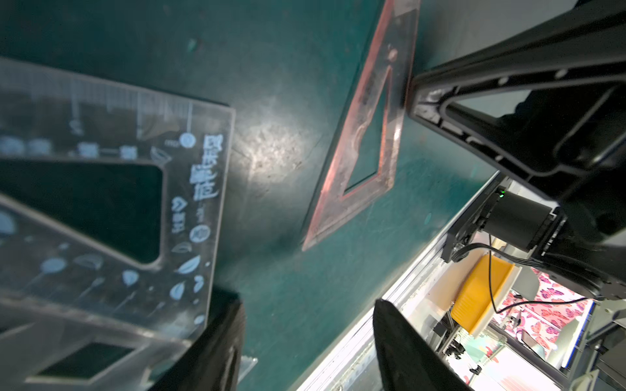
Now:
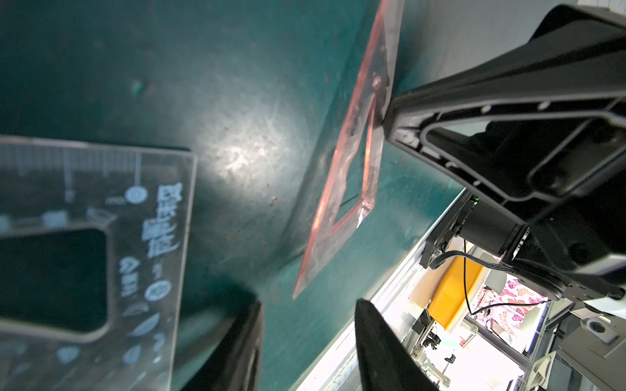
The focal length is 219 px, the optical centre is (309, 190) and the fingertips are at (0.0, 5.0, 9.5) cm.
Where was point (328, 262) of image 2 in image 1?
[340, 228]
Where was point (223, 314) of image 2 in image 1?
[251, 269]
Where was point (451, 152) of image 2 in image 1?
[472, 128]
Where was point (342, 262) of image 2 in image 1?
[360, 241]
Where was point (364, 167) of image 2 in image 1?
[381, 141]
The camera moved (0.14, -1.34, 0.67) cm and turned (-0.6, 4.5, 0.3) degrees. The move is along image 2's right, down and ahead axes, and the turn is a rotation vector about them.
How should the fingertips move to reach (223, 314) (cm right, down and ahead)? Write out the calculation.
Same point in image 1: (251, 269)
Lens distortion: small
Corrected for the turn = (251, 269) rotated by (0.6, -4.5, -0.3) degrees = (233, 269)
Parallax in y = 269 - 314 = -45 px
Pixels from centre = 269 - 190 = 79 px
Depth = (focal length × move down - pixels from centre × move ahead) / parallax = (219 × (-1.34) - 79 × 0.67) / (-45) = (-293.46 - 52.93) / (-45) = -346.39 / (-45) = 7.7 cm
Right of the camera ≈ -3.0 cm
Down from the camera ≈ 4.1 cm
Offset = (right, down, depth) - fingertips = (-3.0, 4.1, 7.7) - (0.0, 5.0, 9.5) = (-3.0, -0.9, -1.8) cm
Between the fingers? maybe
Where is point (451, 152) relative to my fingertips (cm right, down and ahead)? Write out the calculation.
Same point in image 1: (472, 128)
Lens distortion: small
Corrected for the turn = (472, 128) rotated by (0.6, -4.5, -0.3) degrees = (447, 128)
Parallax in y = 128 - 152 = -24 px
Pixels from centre = 128 - 190 = -62 px
Depth = (focal length × move down - pixels from centre × move ahead) / parallax = (219 × (-1.34) - (-62) × 0.67) / (-24) = (-293.46 - (-41.54)) / (-24) = -251.92 / (-24) = 10.5 cm
Right of the camera = (x - centre x) × depth / focal length = (451 - 309) × 10.5 / 219 = 6.8 cm
Down from the camera = (y - centre y) × depth / focal length = (152 - 190) × 10.5 / 219 = -1.8 cm
Offset = (right, down, depth) - fingertips = (6.8, -1.8, 10.5) - (0.0, 5.0, 9.5) = (6.8, -6.8, 1.0) cm
Between the fingers? no
